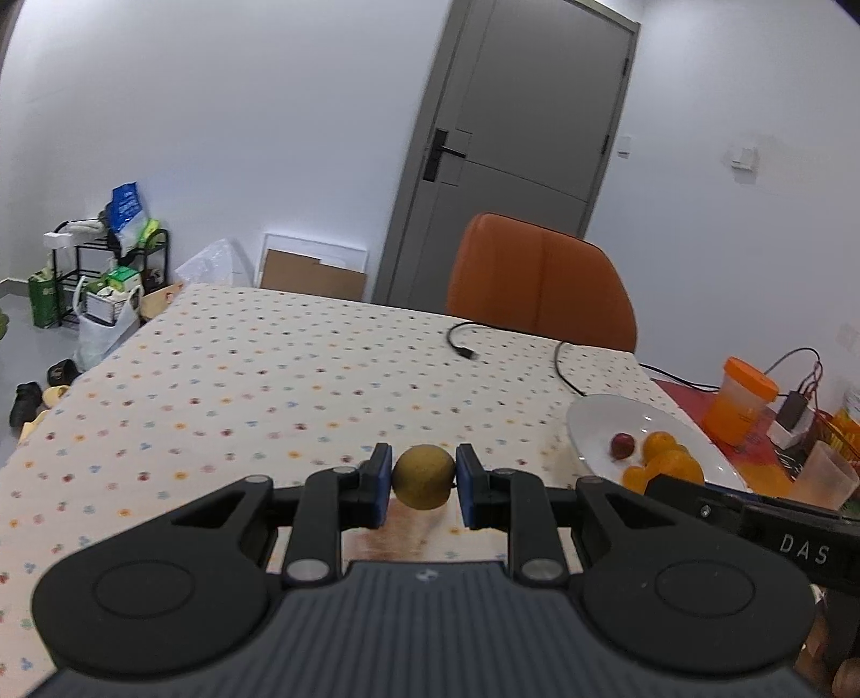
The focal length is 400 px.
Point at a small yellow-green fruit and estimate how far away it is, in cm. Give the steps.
Location: (422, 475)
Edges: (421, 510), (425, 444)
Size in the image = √((425 - 421)² + (510 - 444)²) = 66 px
Actual size ≈ 2.2 cm
Depth = focal length × actual size / size in the image = 400 × 2.2 / 66 = 13.3 cm
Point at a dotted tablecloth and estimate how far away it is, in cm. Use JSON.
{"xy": [268, 376], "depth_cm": 33.9}
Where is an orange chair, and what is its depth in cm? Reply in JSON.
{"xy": [537, 280], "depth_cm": 76.8}
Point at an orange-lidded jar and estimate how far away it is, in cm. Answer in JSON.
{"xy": [741, 400], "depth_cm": 43.8}
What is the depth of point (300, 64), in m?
1.27
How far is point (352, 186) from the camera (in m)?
1.56
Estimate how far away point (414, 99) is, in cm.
141.3
